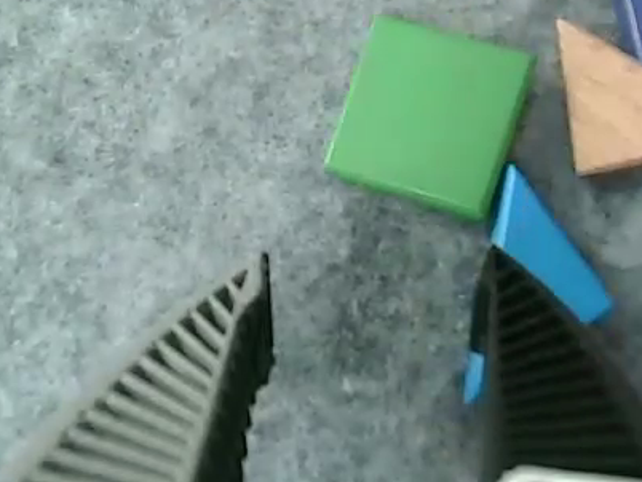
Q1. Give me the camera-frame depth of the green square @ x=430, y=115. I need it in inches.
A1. 5.3 in.

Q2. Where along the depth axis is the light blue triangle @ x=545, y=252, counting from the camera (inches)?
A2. 5.0 in.

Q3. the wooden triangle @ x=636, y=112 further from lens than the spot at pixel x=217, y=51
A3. No.

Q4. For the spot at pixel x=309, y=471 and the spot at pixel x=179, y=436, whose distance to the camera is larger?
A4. The spot at pixel x=309, y=471.

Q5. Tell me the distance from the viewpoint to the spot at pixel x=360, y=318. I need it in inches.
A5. 5.5 in.

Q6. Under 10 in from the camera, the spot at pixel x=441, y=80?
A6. Yes.

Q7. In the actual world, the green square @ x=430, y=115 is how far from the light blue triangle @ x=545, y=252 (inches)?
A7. 1.3 in.

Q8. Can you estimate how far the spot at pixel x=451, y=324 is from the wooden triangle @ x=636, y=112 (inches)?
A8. 2.0 in.

